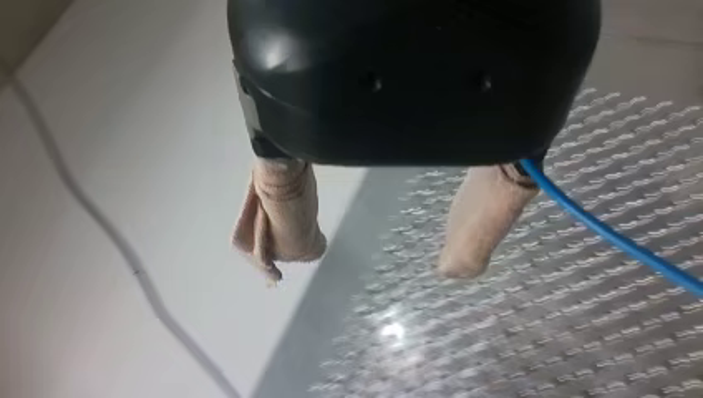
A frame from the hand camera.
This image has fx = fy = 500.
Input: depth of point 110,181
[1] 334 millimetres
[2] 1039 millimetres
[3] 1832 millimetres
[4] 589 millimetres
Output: 4
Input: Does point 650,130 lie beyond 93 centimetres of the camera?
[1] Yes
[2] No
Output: 2
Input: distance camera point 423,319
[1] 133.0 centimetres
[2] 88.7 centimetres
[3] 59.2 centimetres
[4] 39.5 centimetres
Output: 4
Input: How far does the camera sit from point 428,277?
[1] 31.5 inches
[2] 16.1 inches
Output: 2
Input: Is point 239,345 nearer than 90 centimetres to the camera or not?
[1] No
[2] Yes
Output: 2
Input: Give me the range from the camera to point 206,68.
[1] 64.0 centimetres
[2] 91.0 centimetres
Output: 1
